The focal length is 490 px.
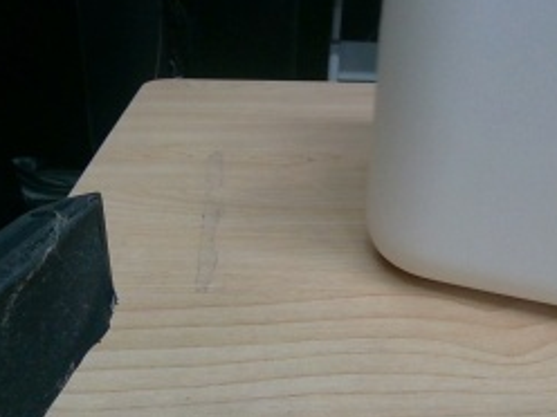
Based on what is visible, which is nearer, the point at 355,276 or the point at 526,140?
the point at 526,140

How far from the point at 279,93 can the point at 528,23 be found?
13.11 inches

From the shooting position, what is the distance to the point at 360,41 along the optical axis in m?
1.79

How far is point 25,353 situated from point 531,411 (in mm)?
152

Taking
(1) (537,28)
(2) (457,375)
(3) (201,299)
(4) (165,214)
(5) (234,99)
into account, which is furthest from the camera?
(5) (234,99)

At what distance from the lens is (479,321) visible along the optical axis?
191 millimetres

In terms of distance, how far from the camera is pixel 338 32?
5.622 feet

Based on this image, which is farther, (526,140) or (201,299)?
(201,299)

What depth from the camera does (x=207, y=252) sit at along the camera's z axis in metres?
0.23

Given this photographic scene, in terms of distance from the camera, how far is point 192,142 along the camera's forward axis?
0.35 meters

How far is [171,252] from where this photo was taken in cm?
23.1

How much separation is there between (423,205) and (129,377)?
0.12 metres

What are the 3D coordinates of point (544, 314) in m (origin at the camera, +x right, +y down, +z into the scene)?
(0.109, 0.044, 0.194)

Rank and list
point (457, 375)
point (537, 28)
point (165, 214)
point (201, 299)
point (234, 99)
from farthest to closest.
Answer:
point (234, 99) > point (165, 214) > point (201, 299) > point (457, 375) > point (537, 28)

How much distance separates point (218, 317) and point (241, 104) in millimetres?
278

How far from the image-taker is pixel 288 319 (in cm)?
19.1

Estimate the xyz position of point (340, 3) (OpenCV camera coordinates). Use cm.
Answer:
(21.4, -70.5, 163.9)

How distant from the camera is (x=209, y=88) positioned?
0.47 m

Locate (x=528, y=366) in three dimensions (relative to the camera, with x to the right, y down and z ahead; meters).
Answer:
(0.090, 0.057, 0.171)

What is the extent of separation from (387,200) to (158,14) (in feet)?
3.46

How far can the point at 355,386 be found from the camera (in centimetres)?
16.3

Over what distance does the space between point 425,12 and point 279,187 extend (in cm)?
15.2
